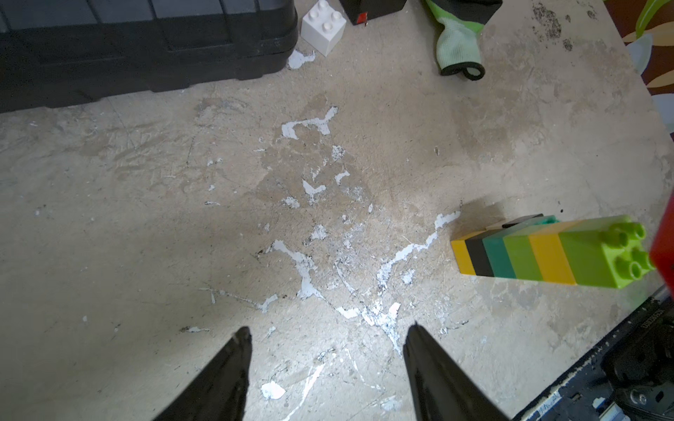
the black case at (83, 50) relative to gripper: 14.3 cm to the left, 10.2 cm up, 9.6 cm forward.
